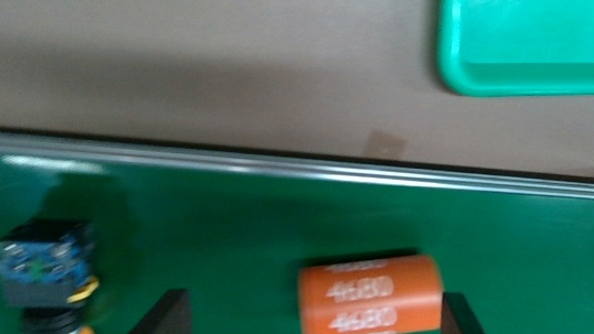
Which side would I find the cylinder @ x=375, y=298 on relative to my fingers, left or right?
Right.
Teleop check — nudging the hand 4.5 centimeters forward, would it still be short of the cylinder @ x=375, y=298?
Yes.
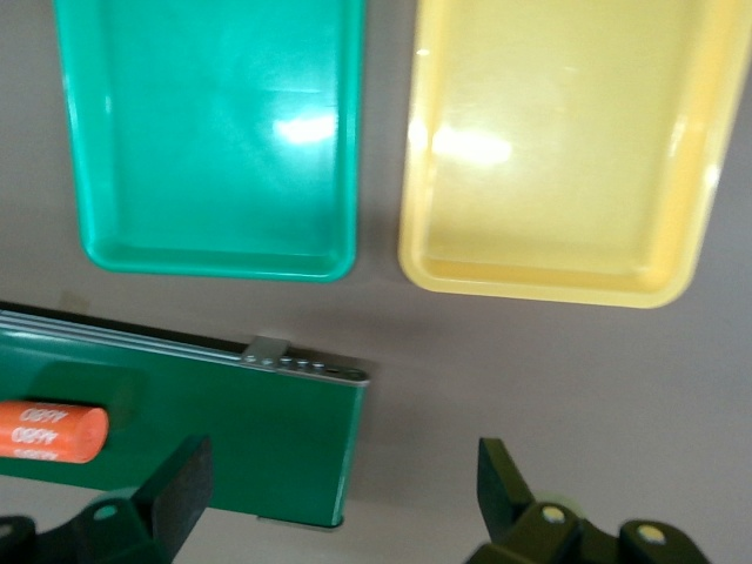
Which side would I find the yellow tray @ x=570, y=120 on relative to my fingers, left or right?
Right.
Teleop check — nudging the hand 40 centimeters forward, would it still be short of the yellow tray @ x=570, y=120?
No.
